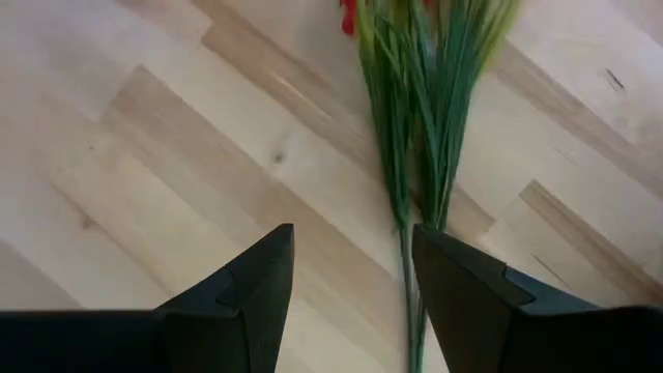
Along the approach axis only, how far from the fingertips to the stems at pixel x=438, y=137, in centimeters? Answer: 6.7cm
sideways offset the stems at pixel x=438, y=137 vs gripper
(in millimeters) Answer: Right by 43mm
